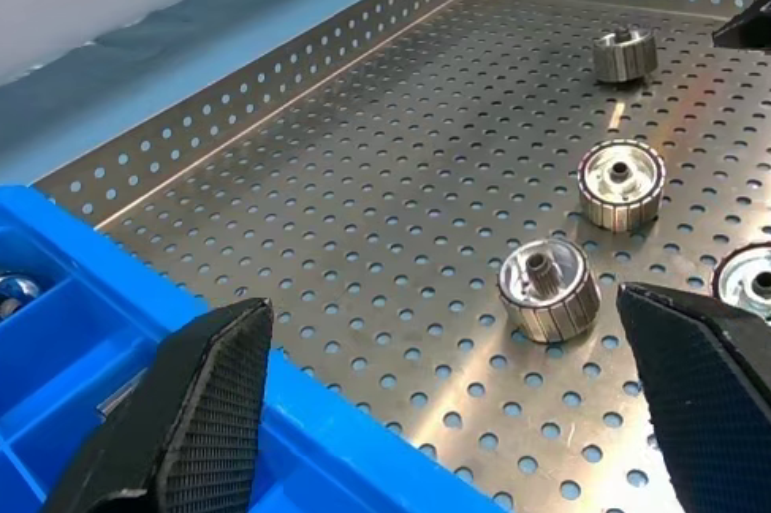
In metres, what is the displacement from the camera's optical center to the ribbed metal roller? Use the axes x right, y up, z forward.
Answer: (0.150, 0.108, 0.386)
